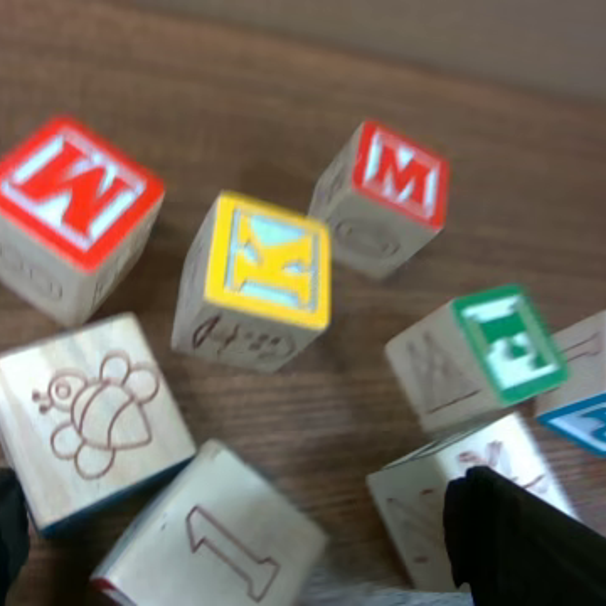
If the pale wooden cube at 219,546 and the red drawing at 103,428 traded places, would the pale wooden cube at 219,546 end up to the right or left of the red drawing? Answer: Left.
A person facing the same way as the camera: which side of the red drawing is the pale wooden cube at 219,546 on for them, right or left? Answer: Right.
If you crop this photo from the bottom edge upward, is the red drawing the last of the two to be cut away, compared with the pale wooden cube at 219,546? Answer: Yes.
